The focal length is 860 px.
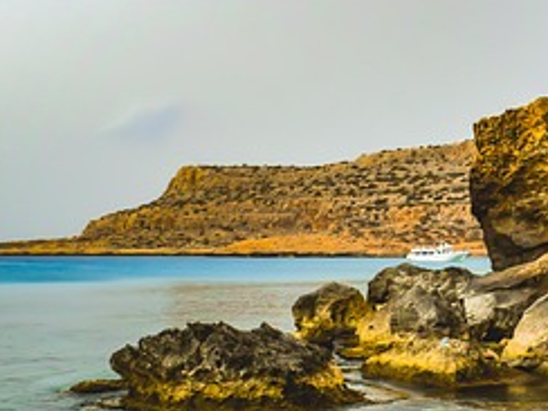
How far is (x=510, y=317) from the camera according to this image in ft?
115

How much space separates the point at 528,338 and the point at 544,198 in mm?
15277

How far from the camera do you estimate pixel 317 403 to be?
78.1 ft

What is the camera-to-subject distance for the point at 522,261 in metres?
45.2

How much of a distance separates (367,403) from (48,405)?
9.22 meters

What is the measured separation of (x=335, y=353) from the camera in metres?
36.9

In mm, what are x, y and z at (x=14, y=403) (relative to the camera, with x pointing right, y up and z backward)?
(-7466, -5889, -26909)

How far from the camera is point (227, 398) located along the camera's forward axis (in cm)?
2318

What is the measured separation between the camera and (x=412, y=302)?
110 ft

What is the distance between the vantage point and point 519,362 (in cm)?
2878

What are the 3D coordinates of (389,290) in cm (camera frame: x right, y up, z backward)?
(558, -412, -4101)

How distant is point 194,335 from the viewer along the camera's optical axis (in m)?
24.6

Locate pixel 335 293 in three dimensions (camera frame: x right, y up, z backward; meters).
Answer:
(3.03, -4.26, -41.67)

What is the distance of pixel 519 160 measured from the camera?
43588mm
